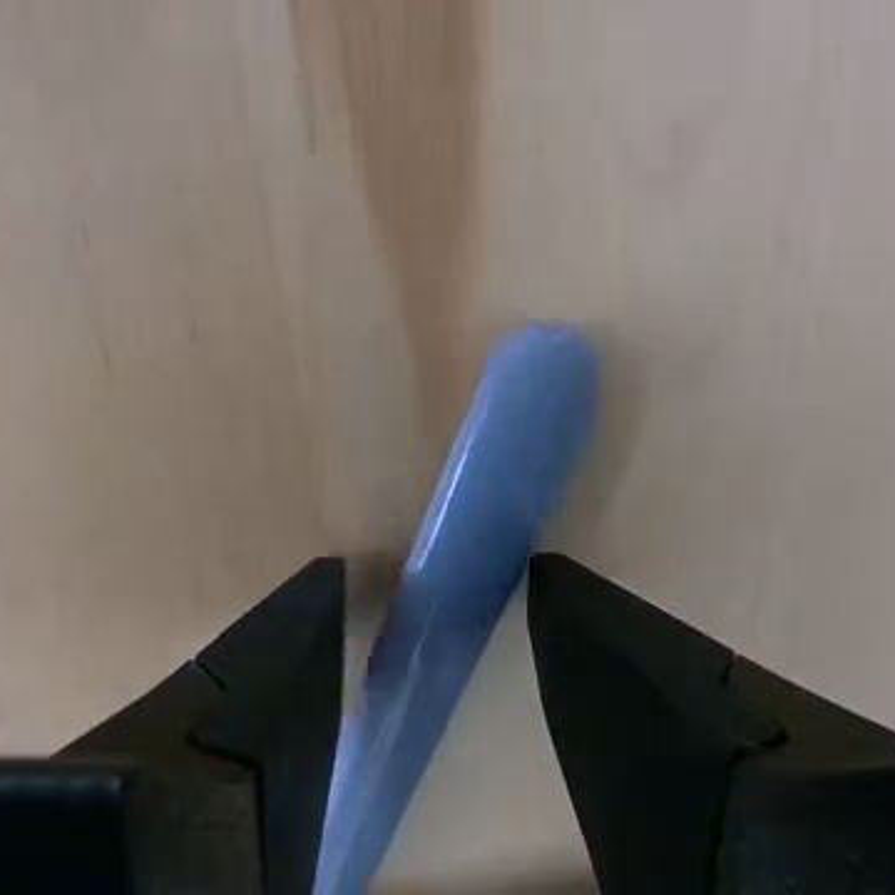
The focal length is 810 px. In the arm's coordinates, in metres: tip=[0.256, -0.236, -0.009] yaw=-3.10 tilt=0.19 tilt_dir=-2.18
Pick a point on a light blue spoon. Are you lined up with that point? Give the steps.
Light blue spoon: at (473, 510)
Where the gripper would land: (446, 593)
Gap right in the image ≈ 0.003 m
Gap up in the image ≈ 0.012 m
Image right, in the arm's axes = (cos(yaw), sin(yaw)) = (cos(-3.10), sin(-3.10)) = (-0.999, -0.042)
Image up, in the arm's axes = (-sin(yaw), cos(yaw)) = (0.042, -0.999)
Move = gap right × image right + gap up × image up = 0.003 × (-0.999, -0.042) + 0.012 × (0.042, -0.999) = (-0.002, -0.012) m
Target = tip + move = (0.256, -0.236) + (-0.002, -0.012) = (0.254, -0.248) m
Distance to move = √((-0.002)² + (-0.012)²) = 0.012 m
Lined up (within 0.02 m)? 0.012 < 0.02, so yes
